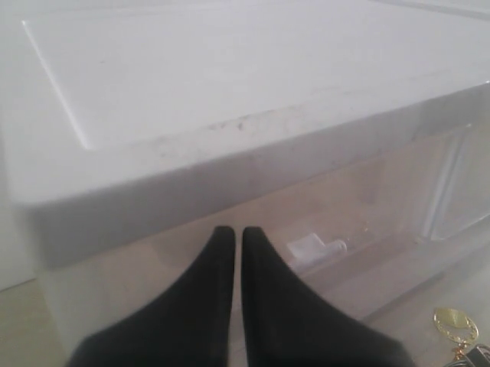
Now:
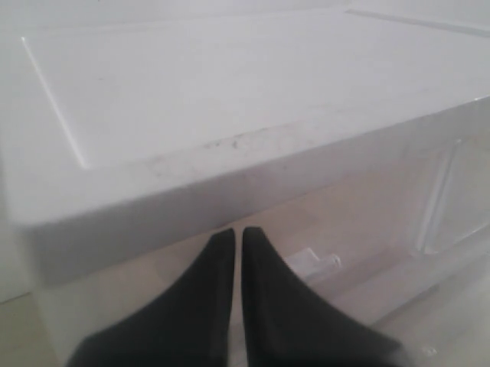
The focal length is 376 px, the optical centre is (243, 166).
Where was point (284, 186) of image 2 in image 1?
[291, 168]
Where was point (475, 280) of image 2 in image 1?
[480, 268]
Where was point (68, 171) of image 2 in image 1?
[70, 151]
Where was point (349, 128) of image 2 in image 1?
[358, 109]
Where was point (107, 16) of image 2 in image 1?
out of view
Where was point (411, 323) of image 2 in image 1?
[415, 311]
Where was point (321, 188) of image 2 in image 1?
[328, 171]
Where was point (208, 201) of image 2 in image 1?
[213, 182]
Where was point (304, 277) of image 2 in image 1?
[310, 262]
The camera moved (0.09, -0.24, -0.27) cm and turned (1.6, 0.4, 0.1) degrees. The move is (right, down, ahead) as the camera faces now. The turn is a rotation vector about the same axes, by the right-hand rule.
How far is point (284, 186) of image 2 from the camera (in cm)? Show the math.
Same point in image 1: (291, 168)
Lens distortion: small
With the camera's turn undone = (291, 168) rotated by (-1.6, -0.4, -0.1) degrees = (288, 178)
Disparity in y = 178 - 186 = -8 px, too small to triangulate
Depth by eye ≈ 11.3 cm
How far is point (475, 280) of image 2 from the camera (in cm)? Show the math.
Same point in image 1: (480, 268)
Lens distortion: small
With the camera's turn undone = (480, 268) rotated by (-1.6, -0.4, -0.1) degrees = (478, 278)
Disparity in x = 478 - 475 = 3 px, too small to triangulate
Depth by eye ≈ 34.5 cm
